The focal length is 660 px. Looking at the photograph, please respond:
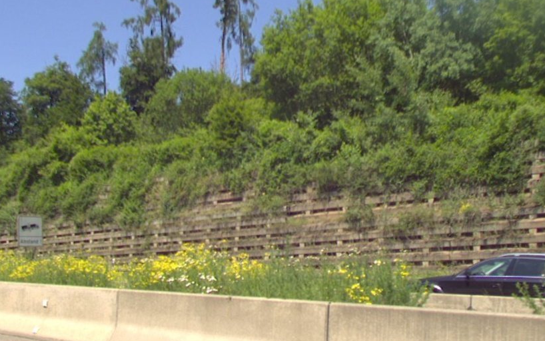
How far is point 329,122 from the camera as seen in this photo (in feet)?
122

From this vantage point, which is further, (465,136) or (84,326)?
(465,136)

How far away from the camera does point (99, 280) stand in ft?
35.0

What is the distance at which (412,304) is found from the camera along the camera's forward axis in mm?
6253

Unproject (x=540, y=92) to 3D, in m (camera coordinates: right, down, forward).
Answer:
(13.67, -3.82, 35.10)

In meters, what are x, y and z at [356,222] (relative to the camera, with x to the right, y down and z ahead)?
(4.19, 2.54, 33.72)

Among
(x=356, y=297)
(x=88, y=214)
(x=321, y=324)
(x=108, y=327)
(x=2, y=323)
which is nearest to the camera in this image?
(x=321, y=324)

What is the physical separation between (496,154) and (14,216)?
4092cm

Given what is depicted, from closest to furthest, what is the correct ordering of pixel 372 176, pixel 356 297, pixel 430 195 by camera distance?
pixel 356 297
pixel 430 195
pixel 372 176

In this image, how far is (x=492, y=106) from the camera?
104 feet

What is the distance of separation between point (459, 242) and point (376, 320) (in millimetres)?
24719

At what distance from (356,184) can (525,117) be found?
28.0 ft

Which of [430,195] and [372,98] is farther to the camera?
[372,98]

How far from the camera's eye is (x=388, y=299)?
7.35 meters

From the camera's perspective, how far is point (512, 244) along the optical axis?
2857 cm

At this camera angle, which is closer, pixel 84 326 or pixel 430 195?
pixel 84 326

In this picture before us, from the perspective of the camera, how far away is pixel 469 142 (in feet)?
103

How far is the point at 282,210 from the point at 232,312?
29363 millimetres

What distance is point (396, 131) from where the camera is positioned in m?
33.5

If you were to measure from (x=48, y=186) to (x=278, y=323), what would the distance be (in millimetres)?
49603

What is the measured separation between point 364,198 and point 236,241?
28.6 ft

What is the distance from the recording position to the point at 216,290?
8419mm

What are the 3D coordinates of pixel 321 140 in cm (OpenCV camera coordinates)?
(266, -155, 3692)
